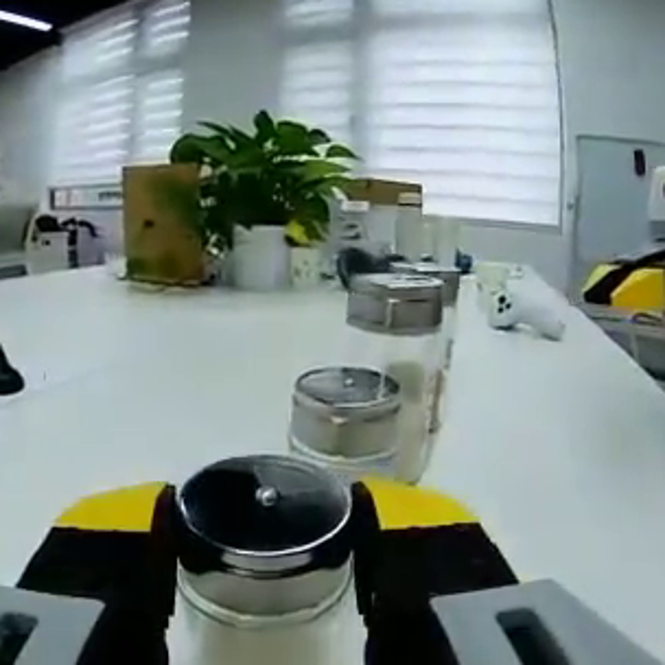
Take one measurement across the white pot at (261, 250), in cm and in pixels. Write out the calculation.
Physical size: about 11.8 cm
Opposite edges: (228, 258), (287, 258)
Size in pixels = 287 - 228 = 59 px
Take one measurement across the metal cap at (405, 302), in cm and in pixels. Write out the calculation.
Physical size: about 5.0 cm
Opposite edges: (348, 302), (442, 302)
Size in pixels = 442 - 348 = 94 px
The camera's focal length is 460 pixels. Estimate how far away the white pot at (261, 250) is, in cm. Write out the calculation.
Depth = focal length * physical size / size in pixels = 460 * 11.8 / 59 = 92.0 cm
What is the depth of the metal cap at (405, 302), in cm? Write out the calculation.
Depth = focal length * physical size / size in pixels = 460 * 5.0 / 94 = 24.5 cm
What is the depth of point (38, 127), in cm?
385.1
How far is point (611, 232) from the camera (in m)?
1.632
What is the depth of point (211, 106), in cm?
287.7
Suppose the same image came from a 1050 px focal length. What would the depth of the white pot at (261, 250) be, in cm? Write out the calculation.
Depth = focal length * physical size / size in pixels = 1050 * 11.8 / 59 = 210.0 cm
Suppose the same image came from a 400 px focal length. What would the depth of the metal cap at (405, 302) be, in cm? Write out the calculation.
Depth = focal length * physical size / size in pixels = 400 * 5.0 / 94 = 21.3 cm
